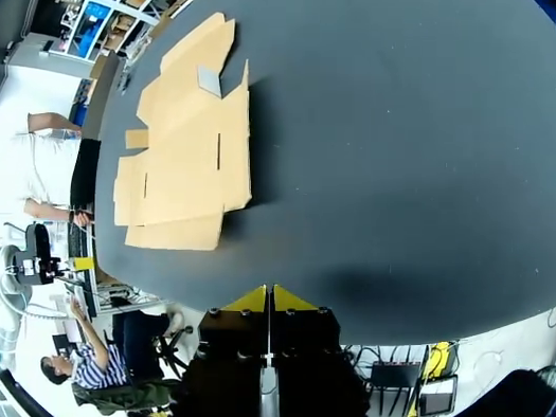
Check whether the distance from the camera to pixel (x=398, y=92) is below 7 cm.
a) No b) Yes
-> a
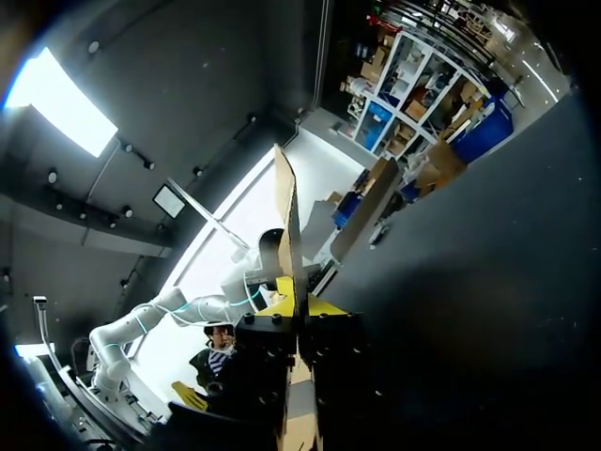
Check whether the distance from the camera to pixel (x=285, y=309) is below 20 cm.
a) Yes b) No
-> a
